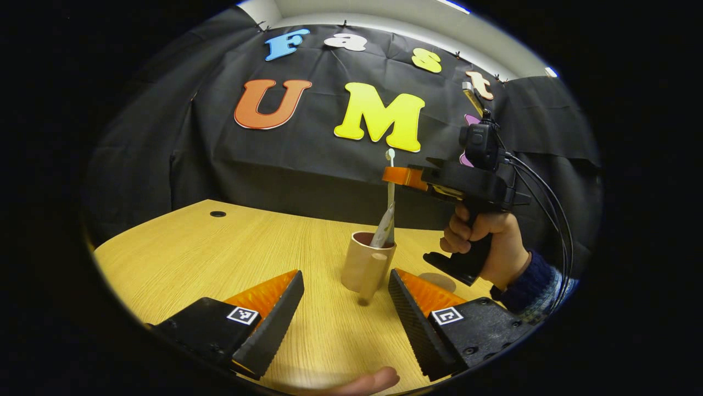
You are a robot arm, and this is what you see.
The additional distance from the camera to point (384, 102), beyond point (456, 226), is 387 mm.
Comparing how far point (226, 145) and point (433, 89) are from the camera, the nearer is point (226, 145).
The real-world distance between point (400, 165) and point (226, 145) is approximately 611 mm.
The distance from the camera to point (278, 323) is 73 mm.
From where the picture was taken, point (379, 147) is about 573 mm away.
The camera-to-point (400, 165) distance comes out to 594 mm.
